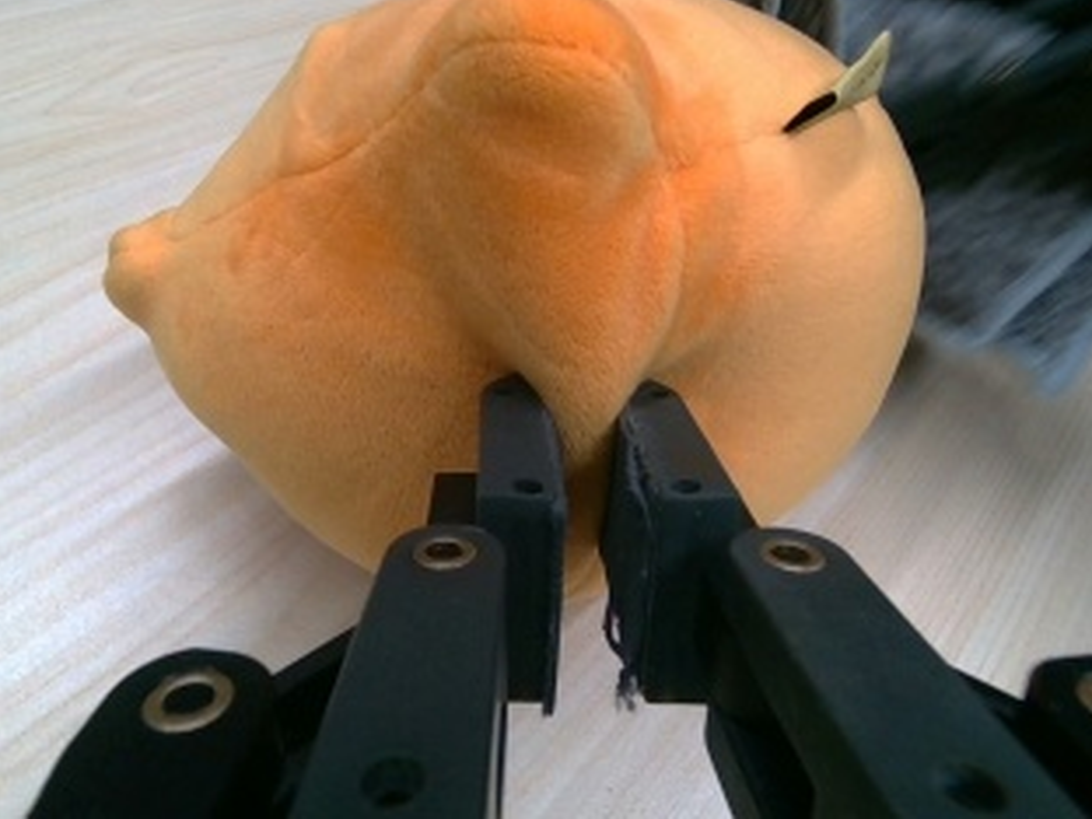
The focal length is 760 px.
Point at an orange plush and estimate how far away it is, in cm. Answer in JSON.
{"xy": [512, 194], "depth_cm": 9.1}
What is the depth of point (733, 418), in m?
0.116
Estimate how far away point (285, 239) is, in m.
0.104
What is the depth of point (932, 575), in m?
0.202
